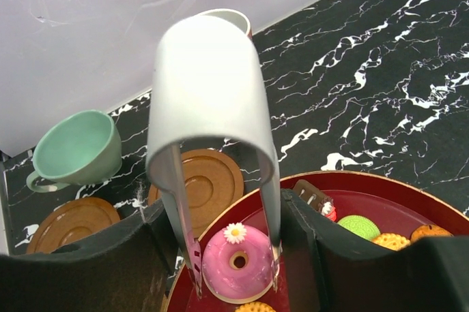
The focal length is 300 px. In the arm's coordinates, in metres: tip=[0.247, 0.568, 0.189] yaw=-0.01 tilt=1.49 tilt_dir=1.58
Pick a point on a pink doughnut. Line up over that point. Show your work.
Pink doughnut: pixel (237, 276)
Going straight down, the gripper lands at: (230, 195)
Offset right in the picture: about -0.021 m, after correcting for the viewing angle (in raw pixels, the point is right of the landing spot)
Offset up in the picture: about -0.007 m
Picture right, in the arm's axes = (cos(yaw), sin(yaw)) = (cos(-0.01), sin(-0.01)) = (1.000, -0.010)
Picture up, in the arm's axes = (-sin(yaw), cos(yaw)) = (0.010, 1.000)
Move = offset right * picture right + offset up * picture up = -0.021 * (1.000, -0.010) + (-0.007) * (0.010, 1.000) = (-0.021, -0.007) m
New position = tip + move = (0.247, 0.568) + (-0.021, -0.007) = (0.226, 0.561) m
Length of the move = sqrt((-0.021)^2 + (-0.007)^2) = 0.022 m
Lined up before the move (within 0.02 m)? 0.022 >= 0.02, so no
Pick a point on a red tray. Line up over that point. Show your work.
Red tray: pixel (372, 196)
Going straight down, the gripper lands at: (230, 195)
Offset right in the picture: about 0.114 m
Offset up in the picture: about 0.069 m
Picture right, in the arm's axes = (cos(yaw), sin(yaw)) = (cos(-0.01), sin(-0.01)) = (1.000, -0.010)
Picture up, in the arm's axes = (-sin(yaw), cos(yaw)) = (0.010, 1.000)
Move = offset right * picture right + offset up * picture up = 0.114 * (1.000, -0.010) + 0.069 * (0.010, 1.000) = (0.115, 0.068) m
New position = tip + move = (0.247, 0.568) + (0.115, 0.068) = (0.362, 0.636) m
Length of the move = sqrt(0.115^2 + 0.068^2) = 0.134 m
Lined up before the move (within 0.02 m)? 0.134 >= 0.02, so no
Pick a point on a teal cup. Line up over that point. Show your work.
Teal cup: pixel (67, 154)
Going straight down, the gripper lands at: (230, 195)
Offset right in the picture: about -0.228 m
Offset up in the picture: about 0.140 m
Picture right, in the arm's axes = (cos(yaw), sin(yaw)) = (cos(-0.01), sin(-0.01)) = (1.000, -0.010)
Picture up, in the arm's axes = (-sin(yaw), cos(yaw)) = (0.010, 1.000)
Move = offset right * picture right + offset up * picture up = -0.228 * (1.000, -0.010) + 0.140 * (0.010, 1.000) = (-0.227, 0.142) m
New position = tip + move = (0.247, 0.568) + (-0.227, 0.142) = (0.020, 0.710) m
Length of the move = sqrt((-0.227)^2 + 0.142^2) = 0.268 m
Lined up before the move (within 0.02 m)? 0.268 >= 0.02, so no
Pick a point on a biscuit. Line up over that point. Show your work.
Biscuit: pixel (394, 242)
Going straight down, the gripper lands at: (230, 195)
Offset right in the picture: about 0.118 m
Offset up in the picture: about 0.016 m, after correcting for the viewing angle (in raw pixels, the point is below the landing spot)
Picture right, in the arm's axes = (cos(yaw), sin(yaw)) = (cos(-0.01), sin(-0.01)) = (1.000, -0.010)
Picture up, in the arm's axes = (-sin(yaw), cos(yaw)) = (0.010, 1.000)
Move = offset right * picture right + offset up * picture up = 0.118 * (1.000, -0.010) + 0.016 * (0.010, 1.000) = (0.118, 0.015) m
New position = tip + move = (0.247, 0.568) + (0.118, 0.015) = (0.365, 0.583) m
Length of the move = sqrt(0.118^2 + 0.015^2) = 0.119 m
Lined up before the move (within 0.02 m)? 0.119 >= 0.02, so no
